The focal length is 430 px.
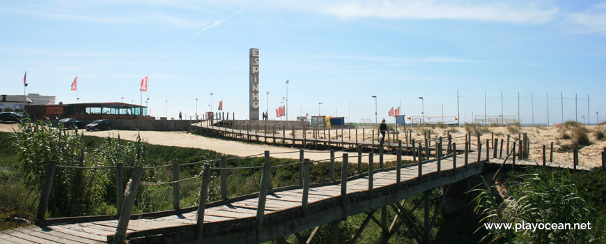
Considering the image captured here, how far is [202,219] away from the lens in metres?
5.78

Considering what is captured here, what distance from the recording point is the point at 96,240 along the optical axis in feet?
17.4

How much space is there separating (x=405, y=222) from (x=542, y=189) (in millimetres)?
4576

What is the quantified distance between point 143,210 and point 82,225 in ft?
16.2

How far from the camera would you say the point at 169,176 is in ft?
56.9

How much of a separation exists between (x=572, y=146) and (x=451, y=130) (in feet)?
37.3

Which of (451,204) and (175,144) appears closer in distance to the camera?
(451,204)

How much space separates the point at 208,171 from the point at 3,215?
213 inches

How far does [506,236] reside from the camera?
8.12 m

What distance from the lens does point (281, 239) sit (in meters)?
7.70

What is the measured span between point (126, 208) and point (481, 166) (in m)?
13.1

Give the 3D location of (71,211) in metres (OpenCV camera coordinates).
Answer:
(-4.80, 1.85, 8.85)

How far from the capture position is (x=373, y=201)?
9.33 meters

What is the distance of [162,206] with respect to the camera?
11.8 metres

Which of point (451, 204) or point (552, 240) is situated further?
point (451, 204)

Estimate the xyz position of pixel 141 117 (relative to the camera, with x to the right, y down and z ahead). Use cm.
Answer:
(-1961, -55, 5194)

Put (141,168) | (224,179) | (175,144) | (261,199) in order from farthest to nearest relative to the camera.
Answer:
(175,144) > (224,179) > (261,199) > (141,168)

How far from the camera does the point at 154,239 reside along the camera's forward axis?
5426 mm

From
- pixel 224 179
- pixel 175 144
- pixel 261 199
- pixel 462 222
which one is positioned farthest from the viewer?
pixel 175 144

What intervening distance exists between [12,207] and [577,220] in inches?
454

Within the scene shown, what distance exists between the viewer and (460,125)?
42.1m

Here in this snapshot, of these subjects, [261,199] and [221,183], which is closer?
[261,199]

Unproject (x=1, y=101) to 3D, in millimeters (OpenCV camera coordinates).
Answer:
(-47170, -3217, 66875)
